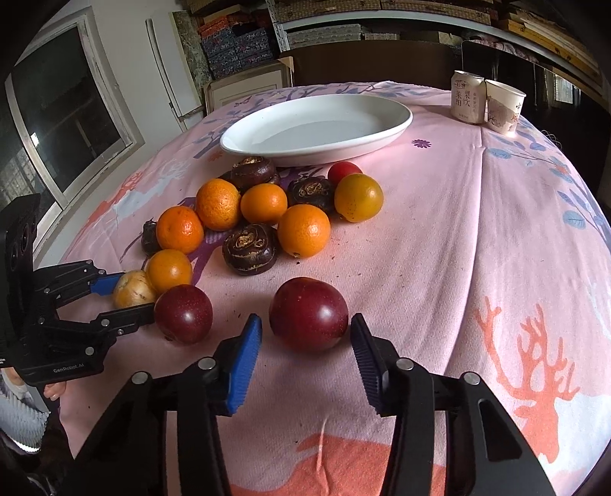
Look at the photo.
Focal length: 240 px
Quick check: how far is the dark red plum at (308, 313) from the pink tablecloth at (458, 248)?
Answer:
11.7 centimeters
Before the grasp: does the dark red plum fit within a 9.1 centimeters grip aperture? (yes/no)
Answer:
Yes
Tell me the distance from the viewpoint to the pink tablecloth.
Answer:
14.1 centimeters
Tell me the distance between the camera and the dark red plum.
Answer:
10.4 centimeters
